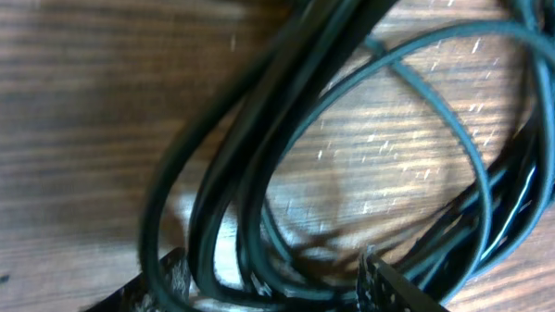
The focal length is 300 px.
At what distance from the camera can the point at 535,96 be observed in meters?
0.101

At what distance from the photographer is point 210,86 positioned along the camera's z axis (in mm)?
80

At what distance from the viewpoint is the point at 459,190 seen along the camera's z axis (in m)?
0.112

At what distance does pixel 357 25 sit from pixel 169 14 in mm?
47

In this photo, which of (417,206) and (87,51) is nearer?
(87,51)

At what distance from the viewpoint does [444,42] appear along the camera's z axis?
87mm

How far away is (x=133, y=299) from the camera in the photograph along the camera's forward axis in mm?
62

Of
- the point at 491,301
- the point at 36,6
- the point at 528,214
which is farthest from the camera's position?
the point at 491,301

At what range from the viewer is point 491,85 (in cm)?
9.6

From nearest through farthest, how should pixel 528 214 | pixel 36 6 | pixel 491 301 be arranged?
1. pixel 36 6
2. pixel 528 214
3. pixel 491 301

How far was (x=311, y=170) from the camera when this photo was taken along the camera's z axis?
96 mm

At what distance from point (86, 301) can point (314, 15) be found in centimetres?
11.5

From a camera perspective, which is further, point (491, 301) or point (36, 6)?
point (491, 301)

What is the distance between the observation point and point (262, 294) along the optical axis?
11.1 cm

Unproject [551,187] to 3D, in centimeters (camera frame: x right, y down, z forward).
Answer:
(10.2, 1.2, 11.0)

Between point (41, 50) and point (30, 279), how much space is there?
0.071 m

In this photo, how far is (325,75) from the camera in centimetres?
8.1

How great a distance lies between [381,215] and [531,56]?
0.070m

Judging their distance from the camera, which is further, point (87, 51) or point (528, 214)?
point (528, 214)

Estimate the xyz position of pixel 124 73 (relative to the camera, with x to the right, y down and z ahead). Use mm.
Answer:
(-38, -21, 75)

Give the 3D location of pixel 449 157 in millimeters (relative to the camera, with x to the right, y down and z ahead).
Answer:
(60, 1, 105)

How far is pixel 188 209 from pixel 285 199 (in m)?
0.031

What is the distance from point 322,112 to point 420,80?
31mm
